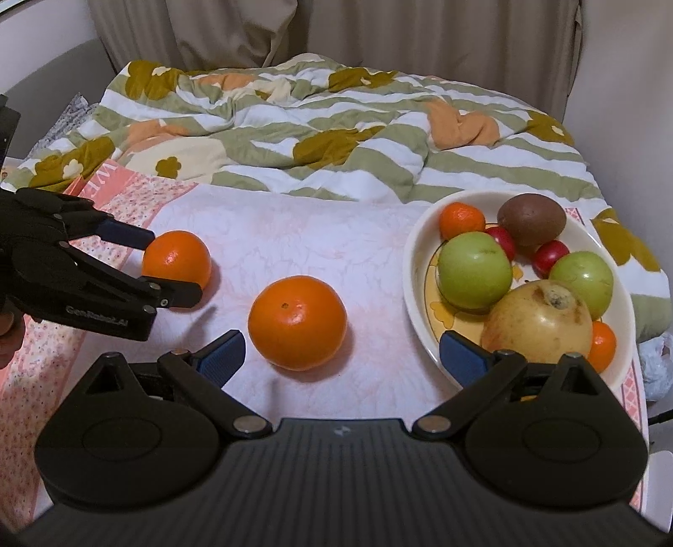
Operator: Given 40 centimeters, is the white bowl near (414, 269) nearer the camera than that? Return JSON.
Robot: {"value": true}
Operator: Depth of the rumpled green-striped quilt near (336, 126) from the viewer? (Unit: centimeters) Return JSON.
Robot: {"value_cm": 74.1}
Operator: How much distance separates the camera from the surface at (428, 110)? (Unit: centimeters) Return JSON.
Robot: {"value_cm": 70.2}
Operator: The surface at (446, 291) — depth? (Unit: centimeters) Return JSON.
Robot: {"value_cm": 19.8}
Operator: I need the depth offset of the surface at (550, 40) relative to the surface at (101, 317), please. (Unit: centimeters) Return JSON.
Robot: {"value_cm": 69.0}
Operator: Measure the straight-line distance from the rumpled green-striped quilt near (336, 126) to the white bowl near (414, 269). (Unit: centimeters) Return JSON.
Robot: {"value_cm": 63.5}
Operator: Which is nearest the camera out of the surface at (336, 181) and the surface at (190, 331)? Return JSON.
Robot: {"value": "surface at (190, 331)"}
Operator: How far is the surface at (446, 291) from the surface at (190, 331)? (Unit: centimeters) Return JSON.
Robot: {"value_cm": 18.4}
